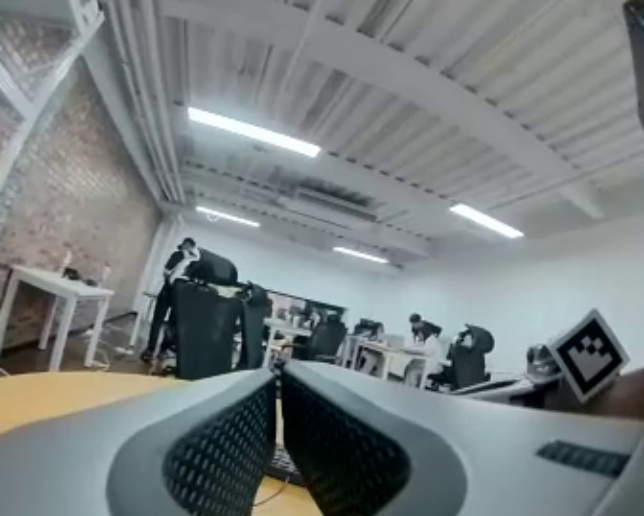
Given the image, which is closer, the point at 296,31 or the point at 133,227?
the point at 296,31

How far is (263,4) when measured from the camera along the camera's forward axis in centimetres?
141.2

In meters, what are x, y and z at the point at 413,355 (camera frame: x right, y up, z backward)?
(1.322, -1.411, -4.109)

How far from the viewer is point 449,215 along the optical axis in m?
3.96

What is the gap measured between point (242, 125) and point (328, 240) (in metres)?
2.96

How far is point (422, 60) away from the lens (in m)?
1.85

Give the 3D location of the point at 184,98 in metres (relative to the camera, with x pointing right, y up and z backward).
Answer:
(-1.431, 1.698, -2.580)

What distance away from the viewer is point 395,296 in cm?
501.0

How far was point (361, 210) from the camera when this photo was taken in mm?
4365

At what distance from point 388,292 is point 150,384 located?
463.0cm

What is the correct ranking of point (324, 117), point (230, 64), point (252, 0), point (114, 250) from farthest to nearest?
point (114, 250) > point (324, 117) > point (230, 64) > point (252, 0)

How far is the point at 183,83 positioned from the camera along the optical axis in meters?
2.35

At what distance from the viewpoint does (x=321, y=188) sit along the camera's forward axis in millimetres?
4228

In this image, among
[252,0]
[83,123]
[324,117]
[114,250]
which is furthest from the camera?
[114,250]

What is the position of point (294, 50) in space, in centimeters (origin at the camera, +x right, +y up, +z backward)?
(-14.6, 134.2, -160.1)

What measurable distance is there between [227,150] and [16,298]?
115.24 inches

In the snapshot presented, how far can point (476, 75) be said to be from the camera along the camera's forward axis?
1.88 metres

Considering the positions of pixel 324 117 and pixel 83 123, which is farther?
pixel 324 117

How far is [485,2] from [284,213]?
3.61 m

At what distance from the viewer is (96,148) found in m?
2.01

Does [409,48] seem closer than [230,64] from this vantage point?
Yes

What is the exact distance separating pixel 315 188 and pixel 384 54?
2.62 meters

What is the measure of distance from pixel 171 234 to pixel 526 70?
4879 mm
